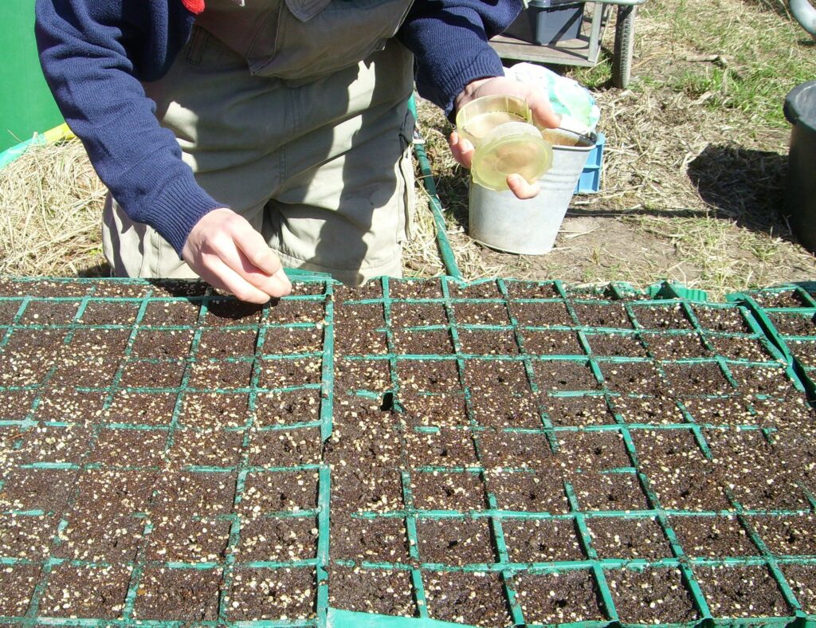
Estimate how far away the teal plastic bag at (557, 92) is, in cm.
267.2
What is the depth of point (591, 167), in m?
2.982
